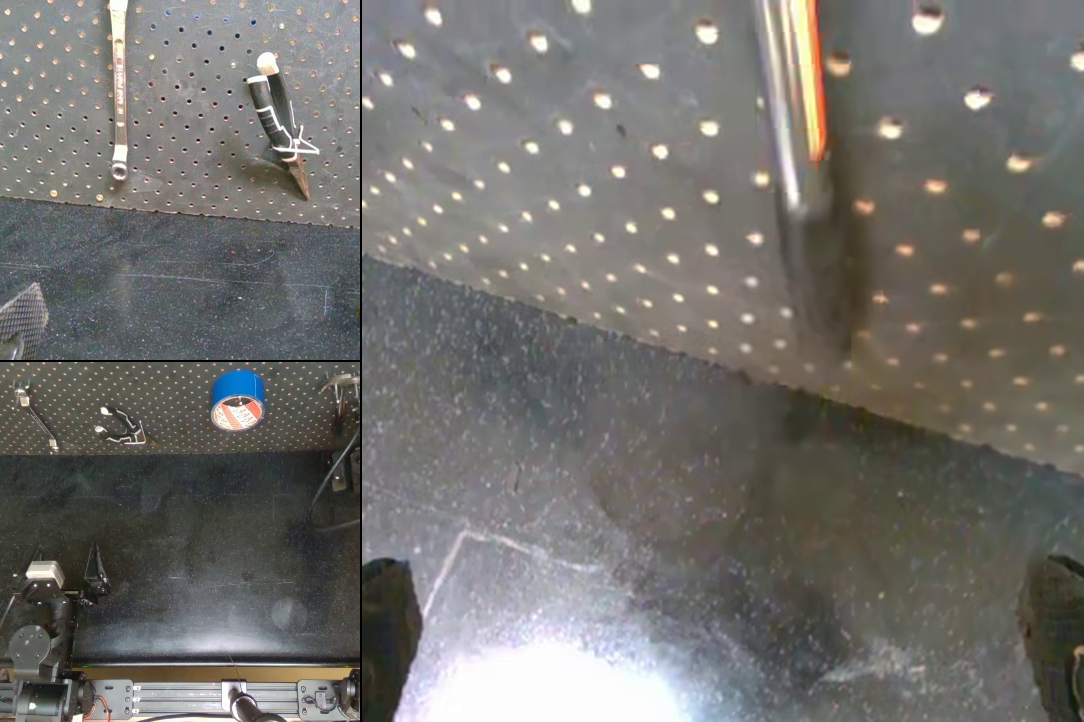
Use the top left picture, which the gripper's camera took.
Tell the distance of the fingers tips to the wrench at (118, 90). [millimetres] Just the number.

255

